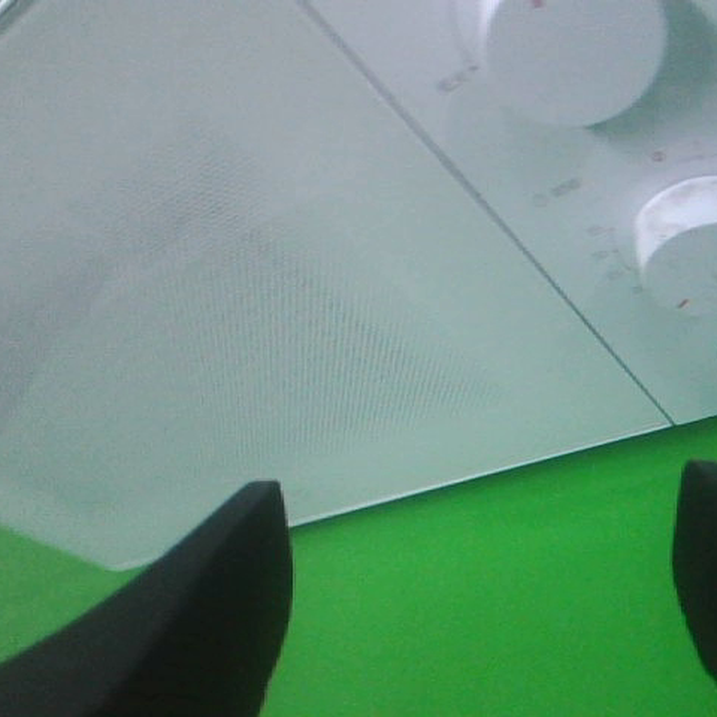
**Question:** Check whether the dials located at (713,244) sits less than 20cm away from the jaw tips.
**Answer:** yes

